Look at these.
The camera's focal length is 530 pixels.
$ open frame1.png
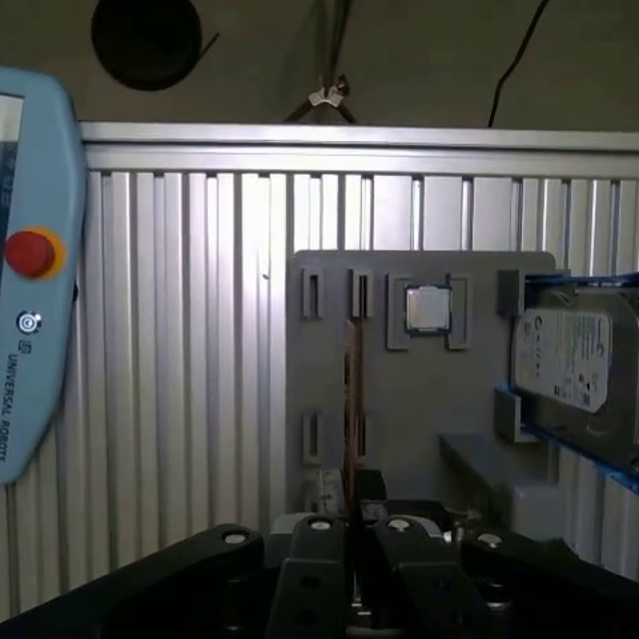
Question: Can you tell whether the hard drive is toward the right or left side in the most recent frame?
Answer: right

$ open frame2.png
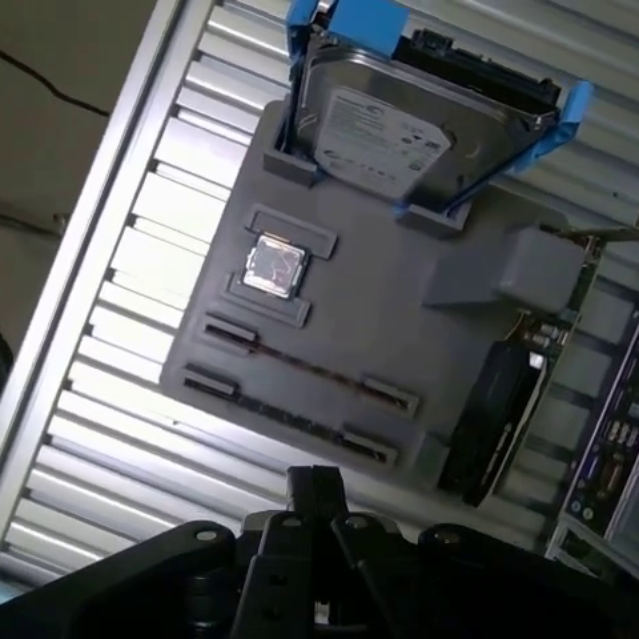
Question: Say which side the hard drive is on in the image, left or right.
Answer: right

